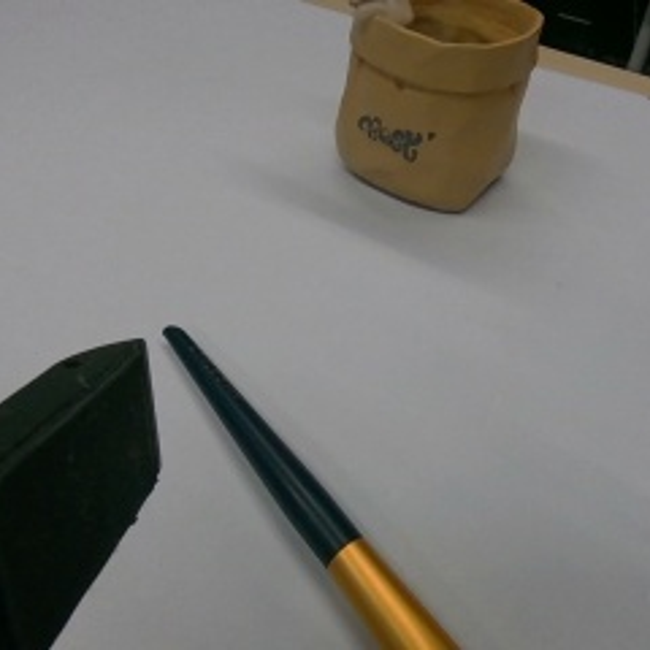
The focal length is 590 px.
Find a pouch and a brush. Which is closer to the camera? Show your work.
Pouch: pixel (431, 101), depth ≈ 23.3 cm
Brush: pixel (264, 450), depth ≈ 17.1 cm
Comparison: 17.1 < 23.3
Closer to the camera: brush
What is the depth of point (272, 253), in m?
0.25
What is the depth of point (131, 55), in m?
0.37
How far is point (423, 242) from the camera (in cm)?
25.6
